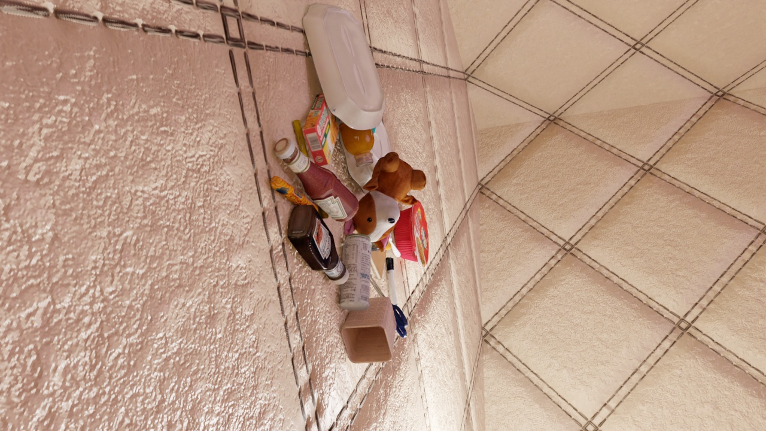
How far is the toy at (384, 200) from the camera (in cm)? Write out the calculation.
Edges: (407, 163), (359, 234)
Real size across the view ≈ 18.1 cm
Apparent size = √((407 − 359)² + (234 − 163)²) = 86 px
Focal length ≈ 550 px
Distance from the camera = focal length × real size ÷ apparent size = 550 × 18.1 ÷ 86 = 115.8 cm
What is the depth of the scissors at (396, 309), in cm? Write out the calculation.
Edges: (372, 278), (403, 337)
Real size across the view ≈ 14.6 cm
Apparent size = √((403 − 372)² + (337 − 278)²) = 67 px
Distance from the camera = focal length × real size ÷ apparent size = 550 × 14.6 ÷ 67 = 119.9 cm
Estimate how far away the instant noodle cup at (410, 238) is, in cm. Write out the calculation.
Edges: (417, 202), (424, 266)
Real size across the view ≈ 18.2 cm
Apparent size = √((424 − 417)² + (266 − 202)²) = 64 px
Distance from the camera = focal length × real size ÷ apparent size = 550 × 18.2 ÷ 64 = 156.4 cm
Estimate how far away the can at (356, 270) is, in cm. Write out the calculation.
Edges: (357, 233), (352, 310)
Real size across the view ≈ 15.3 cm
Apparent size = √((357 − 352)² + (310 − 233)²) = 77 px
Distance from the camera = focal length × real size ÷ apparent size = 550 × 15.3 ÷ 77 = 109.3 cm
